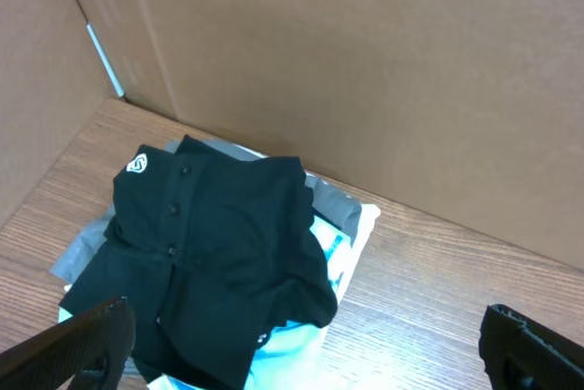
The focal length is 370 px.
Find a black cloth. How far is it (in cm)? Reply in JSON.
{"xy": [209, 255], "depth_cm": 33.3}
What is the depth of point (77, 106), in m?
0.520
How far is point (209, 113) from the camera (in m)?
0.523
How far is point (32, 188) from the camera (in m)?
0.495
